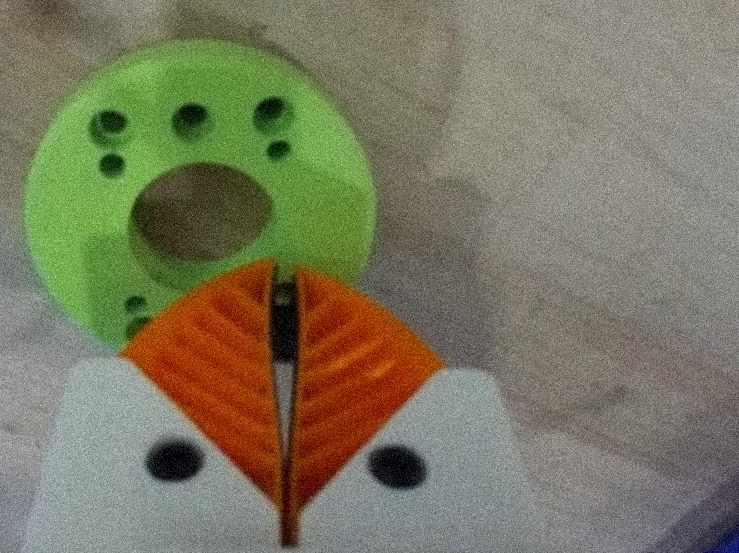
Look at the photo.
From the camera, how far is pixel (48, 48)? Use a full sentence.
The camera depth at pixel (48, 48) is 178 mm.
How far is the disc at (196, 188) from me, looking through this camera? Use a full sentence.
The estimated depth of the disc at (196, 188) from the camera is 204 mm.
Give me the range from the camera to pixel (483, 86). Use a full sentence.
The depth of pixel (483, 86) is 208 mm.
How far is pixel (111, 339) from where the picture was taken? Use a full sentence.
In camera coordinates, pixel (111, 339) has a depth of 212 mm.
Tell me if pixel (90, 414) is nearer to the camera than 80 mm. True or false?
false
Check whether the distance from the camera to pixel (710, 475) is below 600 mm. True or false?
true
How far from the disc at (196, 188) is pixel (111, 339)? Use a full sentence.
The distance from pixel (111, 339) to the disc at (196, 188) is 51 mm.
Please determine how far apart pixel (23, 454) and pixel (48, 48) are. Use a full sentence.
In the real scene, pixel (23, 454) and pixel (48, 48) are separated by 134 mm, point to point.
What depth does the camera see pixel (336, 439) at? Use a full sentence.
The range from the camera to pixel (336, 439) is 153 mm.
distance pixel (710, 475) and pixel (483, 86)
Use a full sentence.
The distance separating pixel (710, 475) and pixel (483, 86) is roughly 186 mm.
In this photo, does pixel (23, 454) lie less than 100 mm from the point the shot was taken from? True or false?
false
